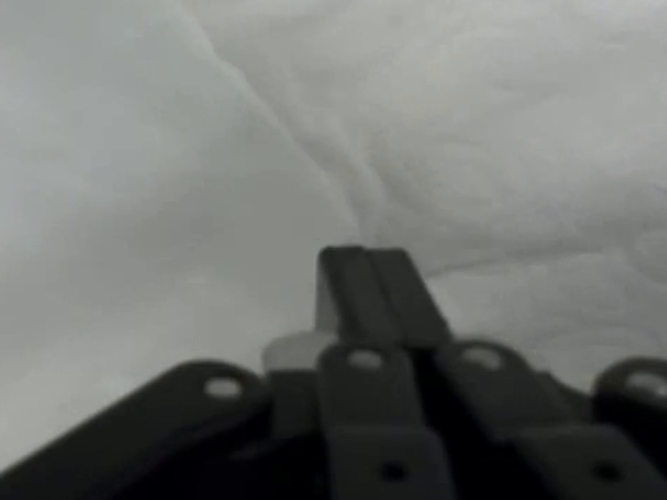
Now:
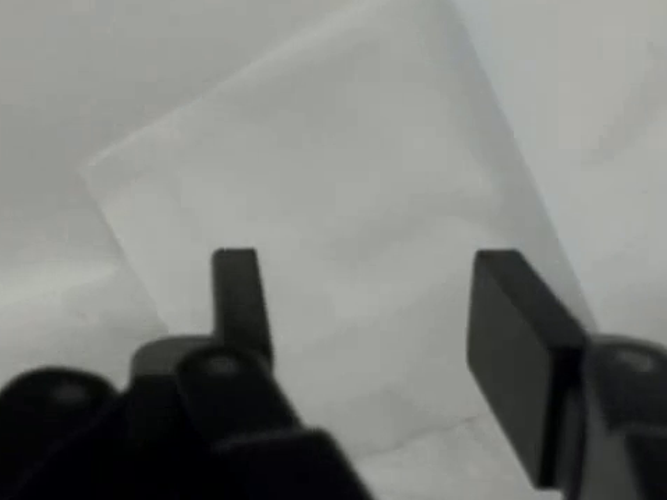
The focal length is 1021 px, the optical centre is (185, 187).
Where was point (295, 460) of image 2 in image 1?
on the gripper
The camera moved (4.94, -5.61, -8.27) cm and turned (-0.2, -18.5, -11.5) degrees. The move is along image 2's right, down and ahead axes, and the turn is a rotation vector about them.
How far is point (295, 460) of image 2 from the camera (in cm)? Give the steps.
In image 1: it moves with the camera, so can't triangulate
Depth ≈ 10.0 cm
